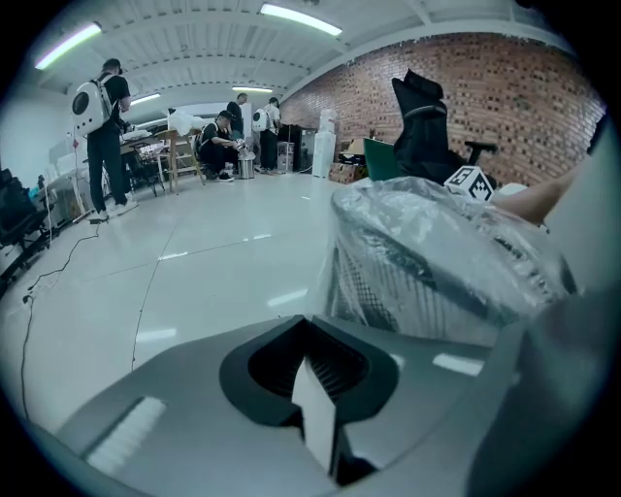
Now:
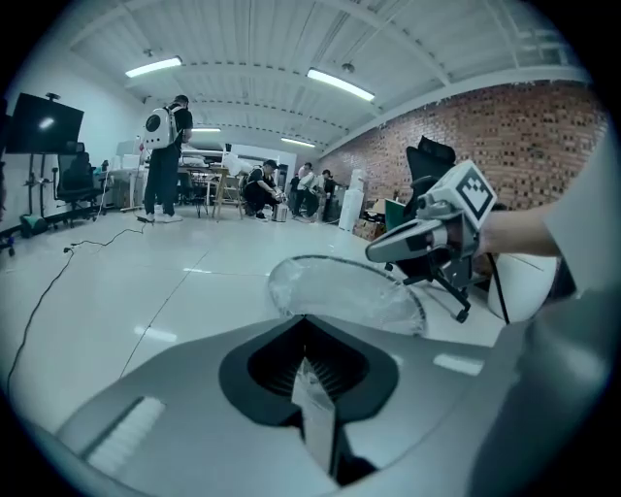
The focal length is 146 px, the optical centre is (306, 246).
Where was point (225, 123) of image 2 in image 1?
[164, 86]
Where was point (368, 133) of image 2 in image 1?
[334, 71]
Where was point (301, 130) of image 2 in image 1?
[254, 75]
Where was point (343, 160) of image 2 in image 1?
[308, 102]
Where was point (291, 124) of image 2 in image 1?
[242, 70]
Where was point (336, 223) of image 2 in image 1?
[309, 171]
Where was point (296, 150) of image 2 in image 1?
[250, 99]
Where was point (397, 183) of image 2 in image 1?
[372, 122]
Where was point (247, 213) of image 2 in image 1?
[209, 177]
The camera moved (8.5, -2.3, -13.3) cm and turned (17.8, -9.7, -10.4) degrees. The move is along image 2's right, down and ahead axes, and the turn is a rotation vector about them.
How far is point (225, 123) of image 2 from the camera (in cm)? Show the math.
Match in image 1: (164, 86)
Lens distortion: too large to triangulate
Depth by eye ~ 381.7 cm
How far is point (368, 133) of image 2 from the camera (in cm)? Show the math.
Match in image 1: (334, 71)
Lens distortion: too large to triangulate
Depth by eye ~ 289.5 cm
